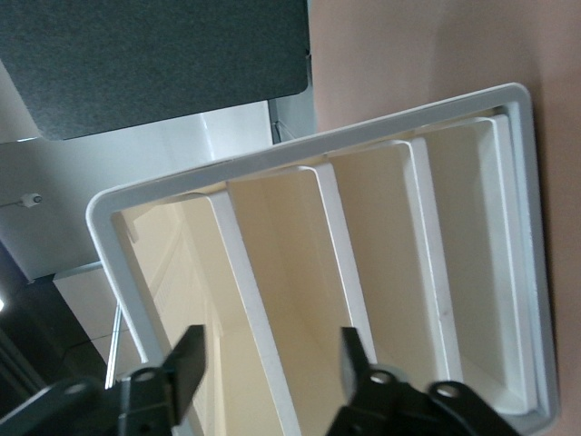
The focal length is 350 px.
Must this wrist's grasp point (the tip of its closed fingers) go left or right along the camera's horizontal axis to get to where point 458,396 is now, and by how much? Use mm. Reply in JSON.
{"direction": "right", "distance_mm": 59}

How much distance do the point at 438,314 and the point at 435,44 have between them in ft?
0.80

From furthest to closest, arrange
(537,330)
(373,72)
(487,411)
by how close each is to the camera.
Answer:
(373,72)
(537,330)
(487,411)

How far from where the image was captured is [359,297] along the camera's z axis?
24.5cm

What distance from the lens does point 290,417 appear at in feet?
0.78

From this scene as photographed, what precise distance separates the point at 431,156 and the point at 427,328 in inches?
5.41

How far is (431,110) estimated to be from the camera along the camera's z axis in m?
0.22

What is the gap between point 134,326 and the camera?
201 mm

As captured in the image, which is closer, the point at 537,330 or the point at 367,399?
the point at 367,399

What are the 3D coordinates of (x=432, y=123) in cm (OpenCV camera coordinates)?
(9.0, -6.3, 22.7)

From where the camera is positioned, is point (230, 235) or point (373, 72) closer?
point (230, 235)

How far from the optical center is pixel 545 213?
0.26 m

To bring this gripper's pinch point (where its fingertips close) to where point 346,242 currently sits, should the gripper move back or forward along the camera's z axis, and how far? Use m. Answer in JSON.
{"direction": "forward", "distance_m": 0.071}

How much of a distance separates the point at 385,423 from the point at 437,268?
18.9 cm

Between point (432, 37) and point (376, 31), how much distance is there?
107mm

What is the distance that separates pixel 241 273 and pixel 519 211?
0.21m

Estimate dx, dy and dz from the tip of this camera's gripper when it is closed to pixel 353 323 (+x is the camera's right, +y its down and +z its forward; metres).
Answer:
(0.053, 0.010, 0.084)

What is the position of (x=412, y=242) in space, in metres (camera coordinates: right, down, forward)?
(0.092, 0.016, 0.272)

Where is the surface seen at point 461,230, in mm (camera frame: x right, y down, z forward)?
(144, 7, 300)

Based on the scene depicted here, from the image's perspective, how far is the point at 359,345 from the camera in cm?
13.9

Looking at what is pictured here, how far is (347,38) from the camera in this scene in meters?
0.49

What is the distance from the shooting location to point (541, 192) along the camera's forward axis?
259 millimetres

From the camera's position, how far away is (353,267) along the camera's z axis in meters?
0.24

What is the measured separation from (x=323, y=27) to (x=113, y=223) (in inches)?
19.66

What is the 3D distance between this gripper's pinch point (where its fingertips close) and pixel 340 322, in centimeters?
12.9

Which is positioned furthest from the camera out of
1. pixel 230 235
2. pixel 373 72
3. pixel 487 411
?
pixel 373 72

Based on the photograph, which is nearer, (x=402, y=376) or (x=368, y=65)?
(x=402, y=376)
